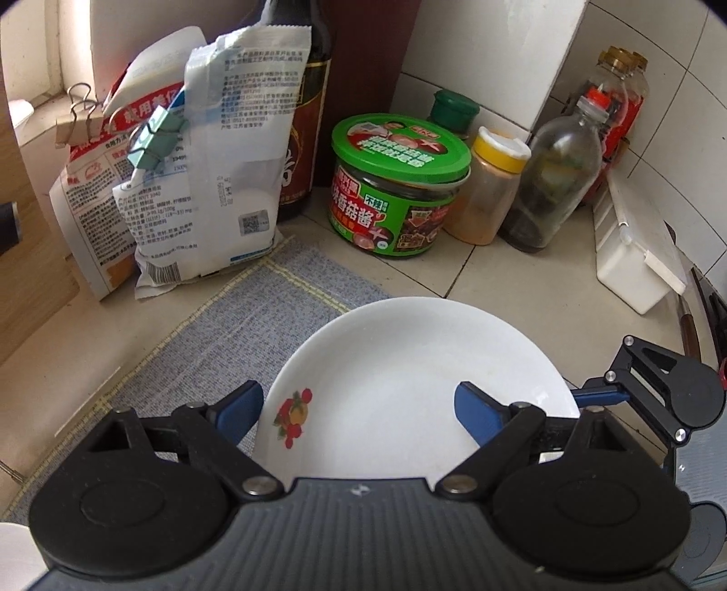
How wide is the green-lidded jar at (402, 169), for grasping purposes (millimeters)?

Maybe 87 mm.

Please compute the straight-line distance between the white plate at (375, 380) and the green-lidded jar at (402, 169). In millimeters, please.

Roughly 125 mm.

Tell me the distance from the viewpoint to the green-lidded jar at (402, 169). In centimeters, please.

Roughly 19.3 cm from the viewpoint.

